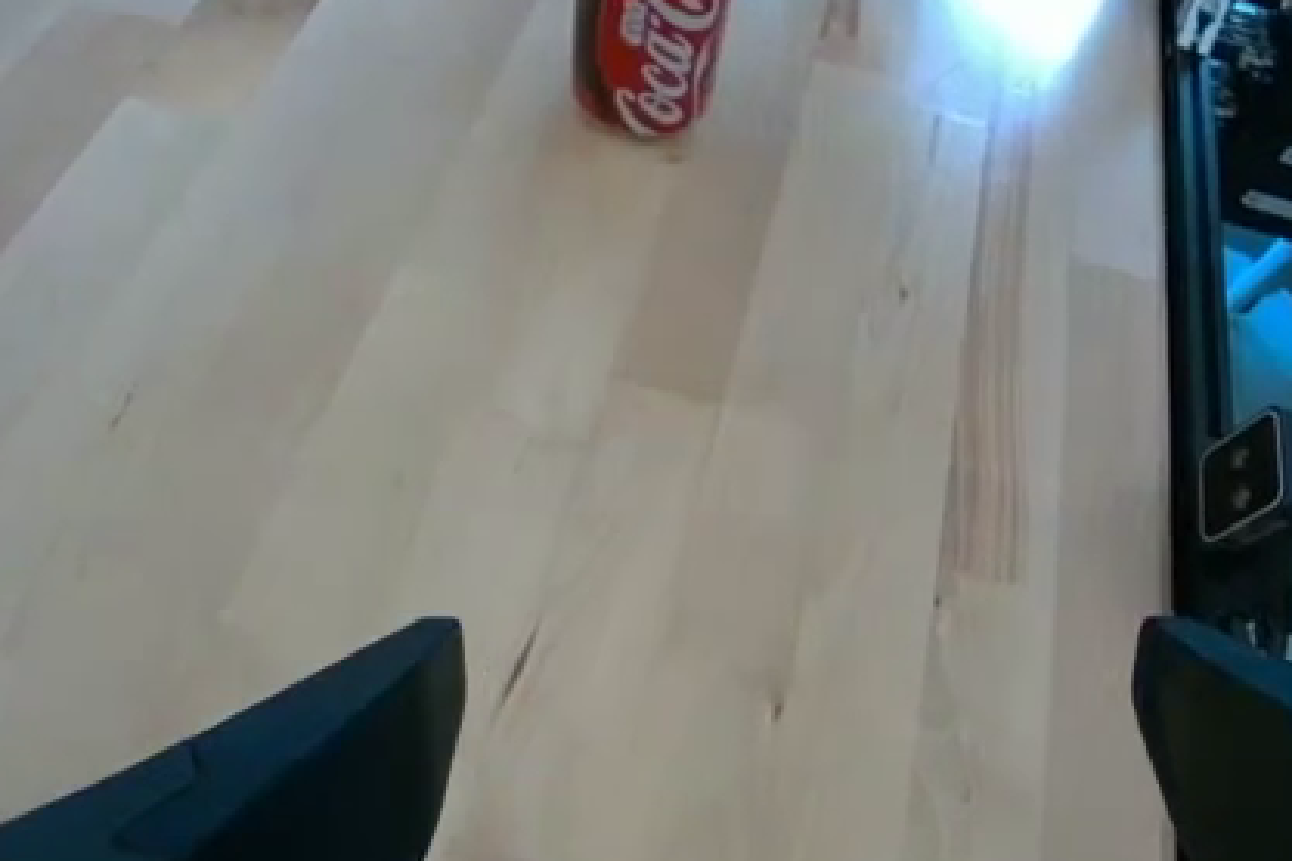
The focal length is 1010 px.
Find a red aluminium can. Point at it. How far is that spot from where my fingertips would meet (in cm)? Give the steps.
Where the fingertips would meet: at (790, 659), depth ~ 11.0 cm
Red aluminium can: at (642, 60), depth ~ 42.9 cm
Ahead = object depth - fingertip depth = 42.9 - 11.0 = 31.9 cm
Right of the fingertips ~ -3.3 cm
Down from the fingertips ~ -20.1 cm
Total distance = sqrt(ahead**2 + right**2 + down**2) = sqrt(31.9**2 + (-3.3)**2 + (-20.1)**2) = 37.8 cm
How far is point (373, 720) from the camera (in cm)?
8.3
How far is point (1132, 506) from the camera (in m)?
0.407
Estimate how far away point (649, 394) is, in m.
0.394
